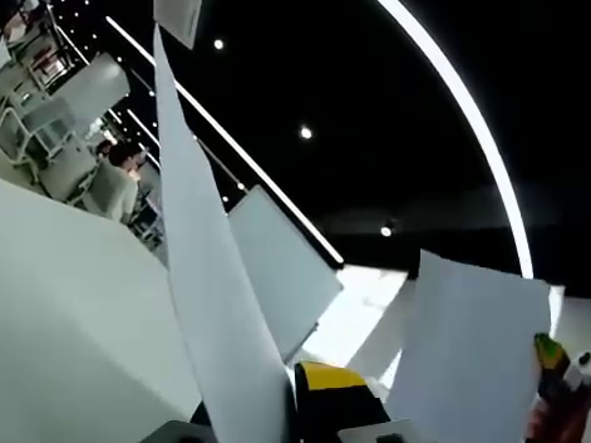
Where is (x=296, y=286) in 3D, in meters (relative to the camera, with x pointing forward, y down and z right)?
(1.540, 0.386, 0.009)

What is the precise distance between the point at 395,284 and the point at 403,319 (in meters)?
0.750

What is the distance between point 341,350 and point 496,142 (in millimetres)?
3128

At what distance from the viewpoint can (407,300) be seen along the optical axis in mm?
3305

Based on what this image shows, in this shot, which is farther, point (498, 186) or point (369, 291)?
point (369, 291)

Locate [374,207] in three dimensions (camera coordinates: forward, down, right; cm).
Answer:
(346.9, -19.3, 106.7)

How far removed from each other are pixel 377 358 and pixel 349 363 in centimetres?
40.1

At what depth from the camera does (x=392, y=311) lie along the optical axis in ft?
10.930

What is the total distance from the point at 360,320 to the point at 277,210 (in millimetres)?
2813

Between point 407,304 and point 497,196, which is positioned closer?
point 497,196

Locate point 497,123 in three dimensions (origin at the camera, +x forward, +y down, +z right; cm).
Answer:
(150.3, -78.2, 156.4)

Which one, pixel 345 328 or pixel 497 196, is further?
pixel 345 328

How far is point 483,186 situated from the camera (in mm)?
2039

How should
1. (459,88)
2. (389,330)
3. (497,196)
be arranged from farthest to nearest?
1. (389,330)
2. (497,196)
3. (459,88)

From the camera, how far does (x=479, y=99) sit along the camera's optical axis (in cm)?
148.8

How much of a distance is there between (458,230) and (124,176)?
10.896ft

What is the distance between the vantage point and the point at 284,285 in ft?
4.901

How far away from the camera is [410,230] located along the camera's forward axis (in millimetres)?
3269

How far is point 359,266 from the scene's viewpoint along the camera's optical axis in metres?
4.874

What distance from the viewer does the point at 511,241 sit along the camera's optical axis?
2.111 m

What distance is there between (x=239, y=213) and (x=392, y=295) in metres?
3.041

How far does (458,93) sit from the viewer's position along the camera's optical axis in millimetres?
1331

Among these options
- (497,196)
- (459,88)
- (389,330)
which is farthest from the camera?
(389,330)
